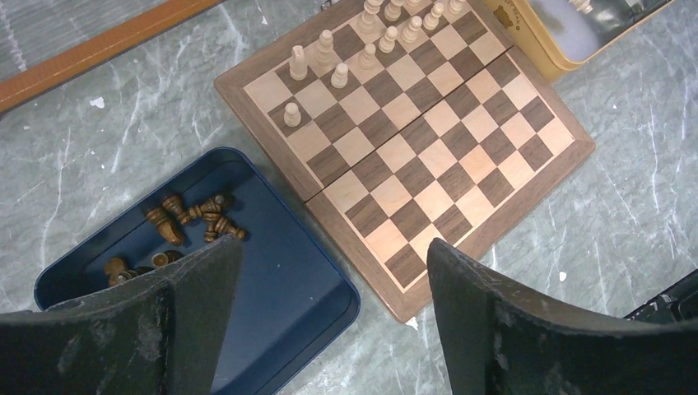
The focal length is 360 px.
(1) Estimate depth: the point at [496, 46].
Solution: Roughly 38.0 centimetres.
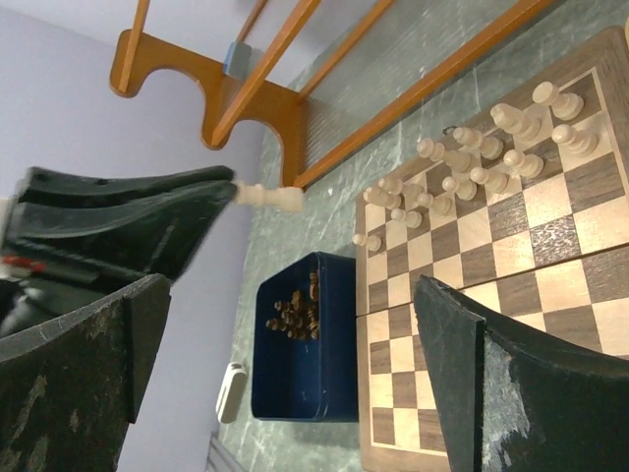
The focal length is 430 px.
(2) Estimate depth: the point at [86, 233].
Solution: Roughly 23.7 centimetres.
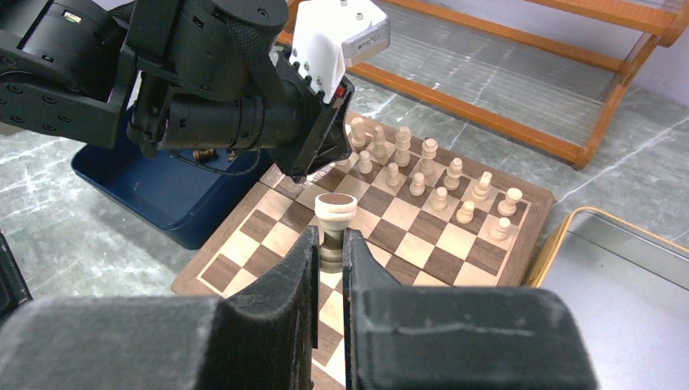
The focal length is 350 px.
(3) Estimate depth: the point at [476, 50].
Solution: Roughly 52.7 centimetres.
